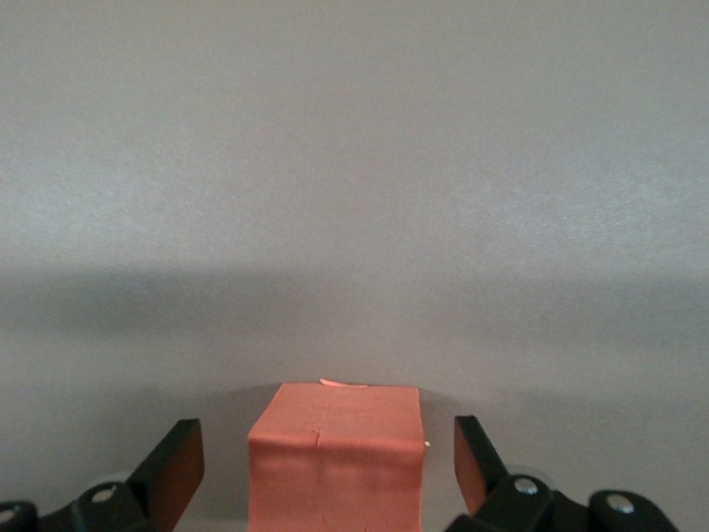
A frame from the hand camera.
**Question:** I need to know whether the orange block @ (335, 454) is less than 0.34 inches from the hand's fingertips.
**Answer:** no

